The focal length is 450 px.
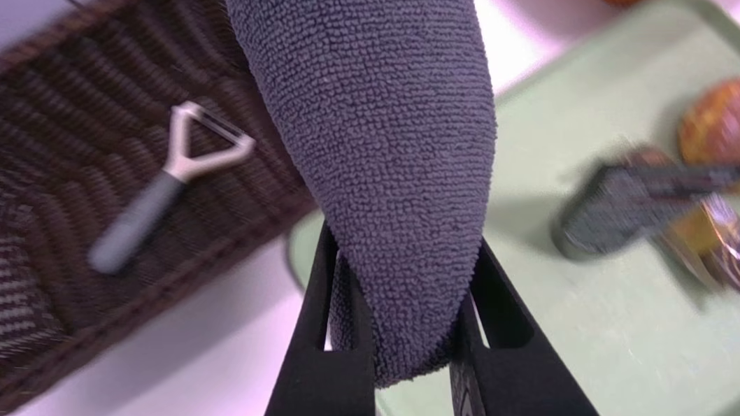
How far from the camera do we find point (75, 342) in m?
0.239

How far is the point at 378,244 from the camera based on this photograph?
9.2 centimetres

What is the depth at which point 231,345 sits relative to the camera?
32.5cm

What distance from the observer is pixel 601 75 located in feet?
1.180

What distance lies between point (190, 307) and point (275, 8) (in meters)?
0.297

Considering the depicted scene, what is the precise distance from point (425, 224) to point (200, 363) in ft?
0.953

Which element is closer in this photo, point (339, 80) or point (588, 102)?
point (339, 80)

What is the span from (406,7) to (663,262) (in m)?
0.310

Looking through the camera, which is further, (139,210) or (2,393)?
(139,210)

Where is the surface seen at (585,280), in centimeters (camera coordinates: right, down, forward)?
(15.0, 5.1, 31.5)

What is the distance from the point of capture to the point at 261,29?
0.090 metres

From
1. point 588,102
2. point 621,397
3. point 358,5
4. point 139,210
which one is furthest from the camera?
point 588,102

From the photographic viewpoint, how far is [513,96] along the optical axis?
0.361 metres

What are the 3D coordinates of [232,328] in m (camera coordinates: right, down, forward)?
(-0.102, 0.089, 0.329)

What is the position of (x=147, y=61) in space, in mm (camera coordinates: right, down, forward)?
(-162, -106, 329)

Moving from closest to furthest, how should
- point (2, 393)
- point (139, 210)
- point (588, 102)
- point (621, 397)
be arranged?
1. point (2, 393)
2. point (621, 397)
3. point (139, 210)
4. point (588, 102)

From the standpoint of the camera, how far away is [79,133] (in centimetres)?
34.1

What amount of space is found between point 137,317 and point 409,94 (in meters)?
0.220

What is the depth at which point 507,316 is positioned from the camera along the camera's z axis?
0.304 feet

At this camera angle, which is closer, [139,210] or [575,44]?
[139,210]

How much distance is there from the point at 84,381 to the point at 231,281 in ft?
0.431

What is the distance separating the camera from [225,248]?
247mm

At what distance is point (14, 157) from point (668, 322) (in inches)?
18.82
